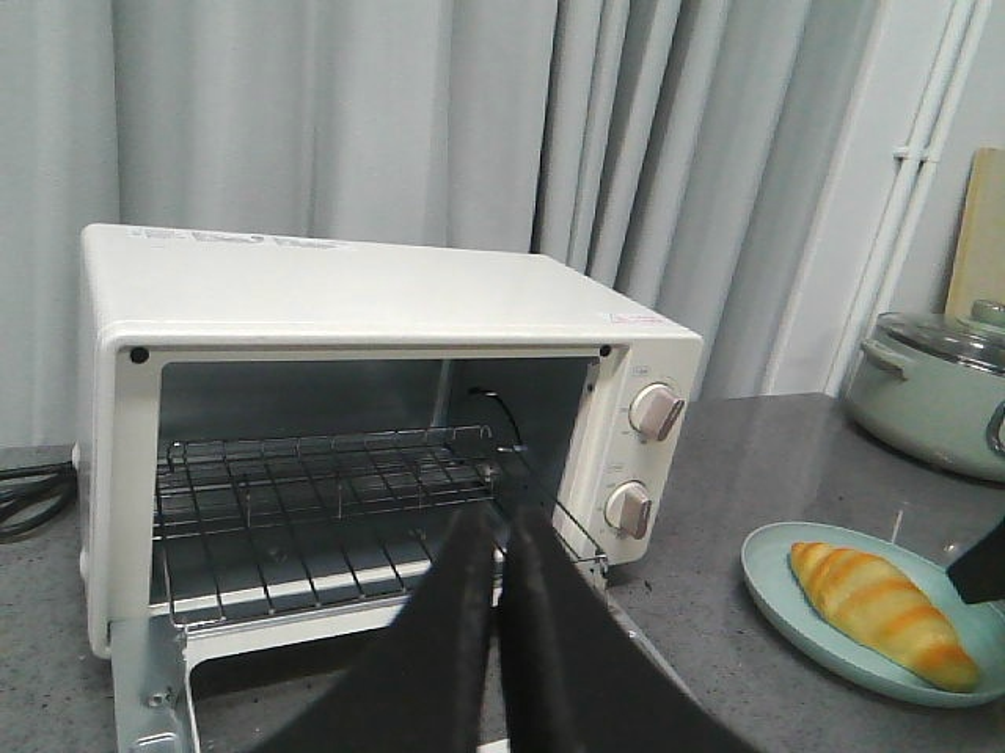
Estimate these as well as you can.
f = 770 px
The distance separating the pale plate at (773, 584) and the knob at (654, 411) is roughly 8 inches.
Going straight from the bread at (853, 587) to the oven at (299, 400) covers 18 inches.
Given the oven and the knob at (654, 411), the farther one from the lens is the oven.
